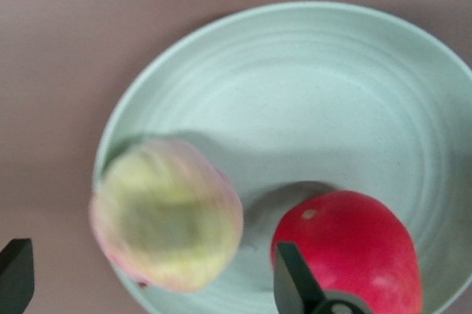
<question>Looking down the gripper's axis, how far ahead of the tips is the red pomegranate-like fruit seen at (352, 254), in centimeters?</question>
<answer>About 3.0 cm along the axis.</answer>
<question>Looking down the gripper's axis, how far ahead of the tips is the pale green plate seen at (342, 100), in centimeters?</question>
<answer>About 7.9 cm along the axis.</answer>
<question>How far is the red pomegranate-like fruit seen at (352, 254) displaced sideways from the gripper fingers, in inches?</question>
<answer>About 3.6 in right.</answer>
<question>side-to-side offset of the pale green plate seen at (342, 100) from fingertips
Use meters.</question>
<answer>Just about 0.103 m right.</answer>
